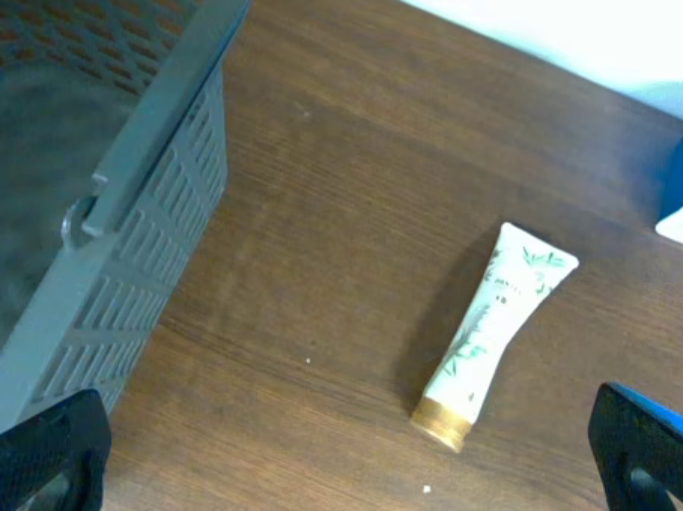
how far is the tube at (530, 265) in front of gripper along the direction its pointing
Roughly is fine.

33 centimetres

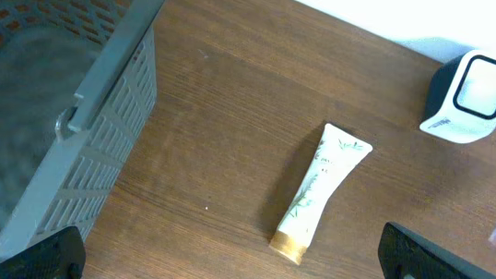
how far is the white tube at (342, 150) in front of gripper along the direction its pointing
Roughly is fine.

33 centimetres

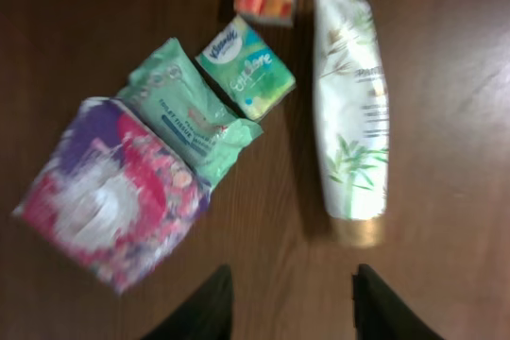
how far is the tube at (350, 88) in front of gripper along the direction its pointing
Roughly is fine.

18 centimetres

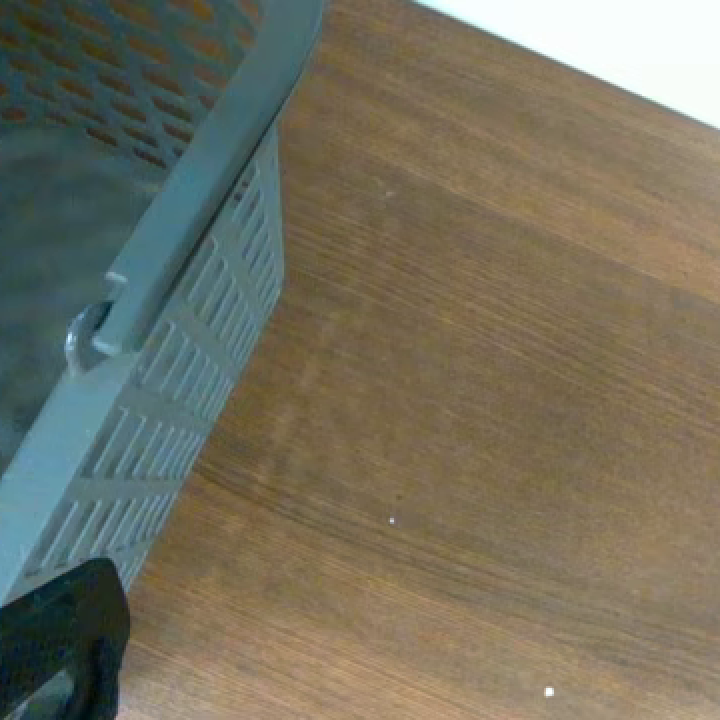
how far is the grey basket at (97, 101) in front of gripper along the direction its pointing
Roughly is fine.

38 centimetres

